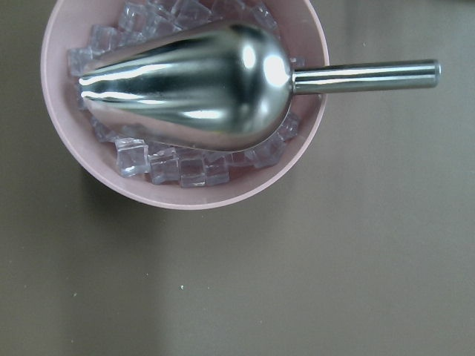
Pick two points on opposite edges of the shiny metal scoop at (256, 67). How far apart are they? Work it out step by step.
Real size ≈ 7.5 cm
Opposite edges: (243, 23), (274, 130)
Size in the image = sqrt((274 - 243)^2 + (130 - 23)^2) = 111 px
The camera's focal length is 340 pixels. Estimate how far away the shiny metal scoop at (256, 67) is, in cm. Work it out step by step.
Depth = focal length * real size / size in the image = 340 * 7.5 / 111 = 23.0 cm
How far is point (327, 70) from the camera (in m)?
0.232
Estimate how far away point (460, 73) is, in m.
0.363
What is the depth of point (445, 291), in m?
0.354
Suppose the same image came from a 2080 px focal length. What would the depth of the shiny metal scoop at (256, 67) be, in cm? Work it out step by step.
Depth = focal length * real size / size in the image = 2080 * 7.5 / 111 = 140.5 cm
